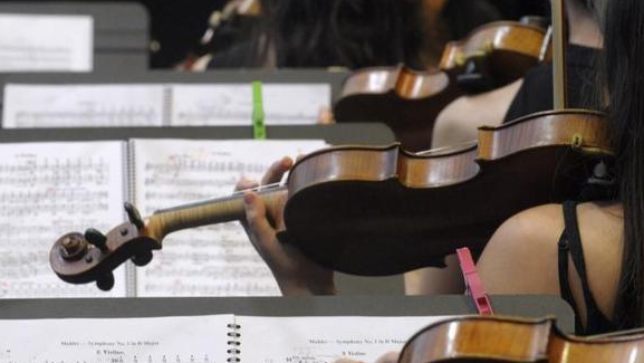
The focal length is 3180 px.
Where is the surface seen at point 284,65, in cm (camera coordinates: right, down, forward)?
(-8, -25, 685)

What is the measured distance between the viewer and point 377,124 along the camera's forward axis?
4.78 metres

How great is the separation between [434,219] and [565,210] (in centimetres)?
39

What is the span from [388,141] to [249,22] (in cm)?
272

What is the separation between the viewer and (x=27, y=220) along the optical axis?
15.5 feet

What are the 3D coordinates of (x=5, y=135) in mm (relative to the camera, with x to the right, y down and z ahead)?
(-472, -68, 4732)

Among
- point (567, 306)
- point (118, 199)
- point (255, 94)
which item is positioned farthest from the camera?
point (255, 94)

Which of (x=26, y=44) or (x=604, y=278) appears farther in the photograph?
(x=26, y=44)

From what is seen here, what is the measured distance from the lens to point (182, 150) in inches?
190

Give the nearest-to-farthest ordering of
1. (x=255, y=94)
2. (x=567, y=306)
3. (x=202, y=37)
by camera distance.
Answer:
(x=567, y=306), (x=255, y=94), (x=202, y=37)

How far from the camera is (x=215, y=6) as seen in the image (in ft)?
28.7

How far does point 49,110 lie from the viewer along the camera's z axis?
231 inches

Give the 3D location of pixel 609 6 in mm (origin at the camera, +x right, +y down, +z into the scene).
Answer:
(330, -201, 3645)

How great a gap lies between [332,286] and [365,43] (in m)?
2.59

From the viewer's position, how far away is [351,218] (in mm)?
4028

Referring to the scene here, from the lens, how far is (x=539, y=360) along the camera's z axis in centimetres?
282

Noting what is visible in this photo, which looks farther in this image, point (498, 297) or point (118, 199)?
point (118, 199)

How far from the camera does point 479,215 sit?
4.01m

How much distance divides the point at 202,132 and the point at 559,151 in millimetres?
1157

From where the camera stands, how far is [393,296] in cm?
352

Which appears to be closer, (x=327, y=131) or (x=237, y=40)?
(x=327, y=131)

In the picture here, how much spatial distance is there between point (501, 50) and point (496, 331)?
2.88m

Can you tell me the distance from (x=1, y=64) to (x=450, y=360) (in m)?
4.52
